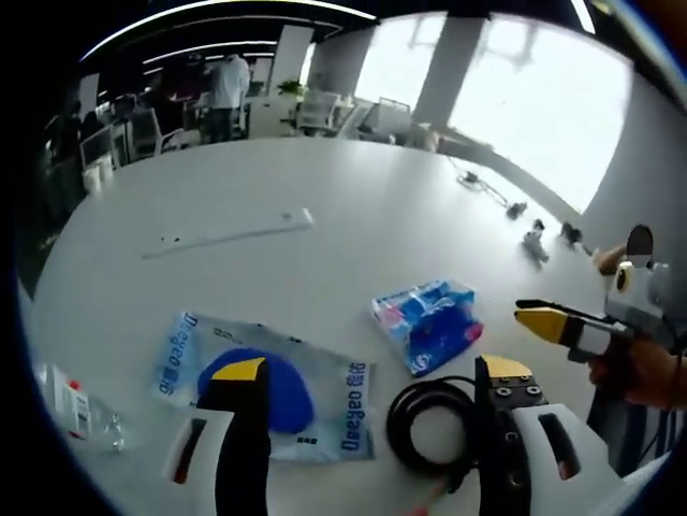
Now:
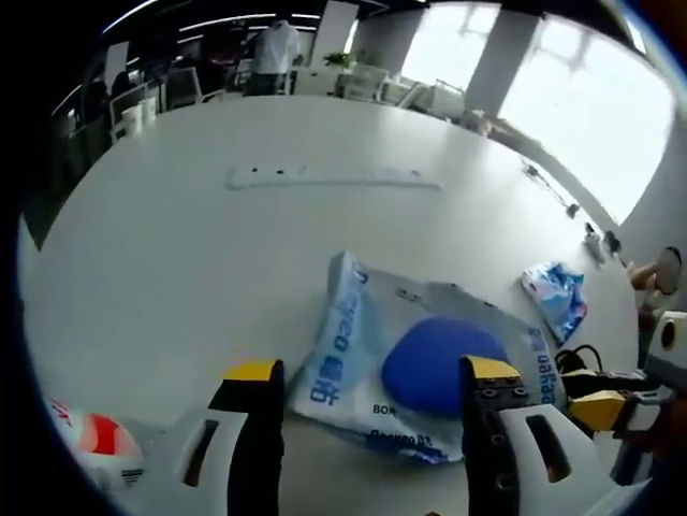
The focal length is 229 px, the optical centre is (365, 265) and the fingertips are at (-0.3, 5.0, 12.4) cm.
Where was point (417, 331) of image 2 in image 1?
[220, 360]
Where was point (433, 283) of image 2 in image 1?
[244, 323]
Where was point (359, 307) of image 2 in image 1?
[187, 343]
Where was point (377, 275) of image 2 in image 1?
[204, 320]
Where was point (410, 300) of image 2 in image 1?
[224, 336]
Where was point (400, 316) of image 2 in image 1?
[213, 348]
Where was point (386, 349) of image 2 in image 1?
[200, 370]
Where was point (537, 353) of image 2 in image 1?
[350, 388]
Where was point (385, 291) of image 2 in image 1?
[207, 331]
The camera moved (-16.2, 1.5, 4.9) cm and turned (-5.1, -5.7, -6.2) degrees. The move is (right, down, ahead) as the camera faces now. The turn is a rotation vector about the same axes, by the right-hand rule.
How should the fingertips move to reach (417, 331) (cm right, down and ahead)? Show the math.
In image 1: (220, 360)
Lens distortion: too large to triangulate
Depth by eye ~ 14.5 cm
Right of the camera ~ 3.4 cm
Down from the camera ~ 4.4 cm
From the fingertips = (right, down, depth) - fingertips = (3.4, 4.4, 14.5) - (-0.3, 5.0, 12.4) = (3.7, -0.6, 2.1) cm
Between the fingers? no
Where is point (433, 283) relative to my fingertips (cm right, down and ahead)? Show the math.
In image 1: (244, 323)
Lens distortion: too large to triangulate
Depth by eye ~ 17.4 cm
Right of the camera = (x - centre x) * depth / focal length = (433 - 365) * 17.4 / 229 = 5.2 cm
Down from the camera = (y - centre y) * depth / focal length = (283 - 265) * 17.4 / 229 = 1.4 cm
From the fingertips = (right, down, depth) - fingertips = (5.2, 1.4, 17.4) - (-0.3, 5.0, 12.4) = (5.5, -3.6, 5.0) cm
Between the fingers? no
